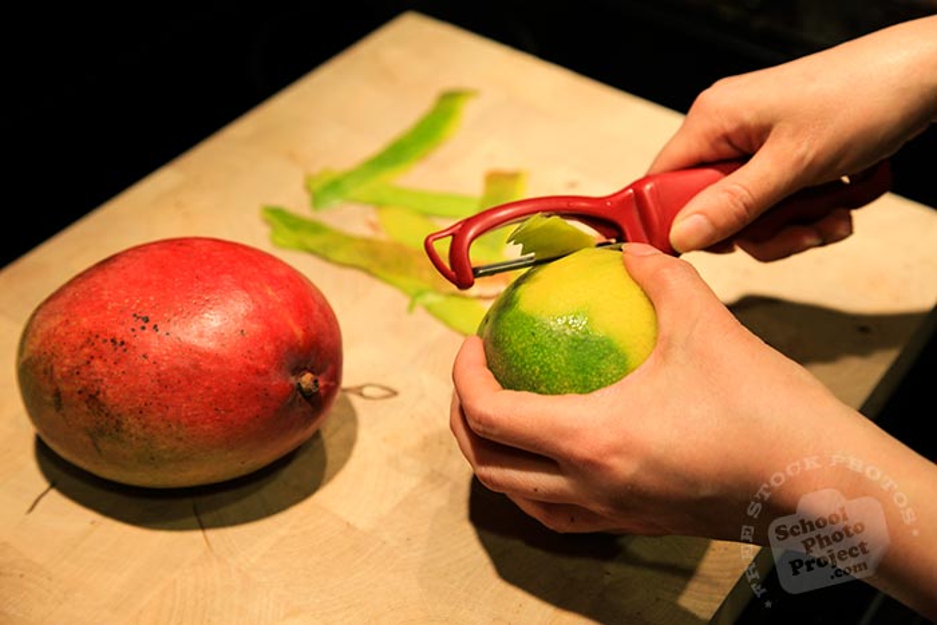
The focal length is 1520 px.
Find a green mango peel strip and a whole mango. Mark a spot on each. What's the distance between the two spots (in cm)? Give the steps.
Green mango peel strip: pixel (378, 265), depth ~ 62.8 cm
Whole mango: pixel (180, 363), depth ~ 49.8 cm
Difference in the image plane ~ 6.7 cm
Depth difference = 62.8 - 49.8 = 13.0 cm
Distance = sqrt(difference in the image plane**2 + depth difference**2) = sqrt(6.7**2 + 13.0**2) = 14.6 cm
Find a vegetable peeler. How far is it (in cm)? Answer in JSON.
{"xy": [644, 213], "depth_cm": 54.2}
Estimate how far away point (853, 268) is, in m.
0.631
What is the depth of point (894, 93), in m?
0.547
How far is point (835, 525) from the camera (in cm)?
45.3
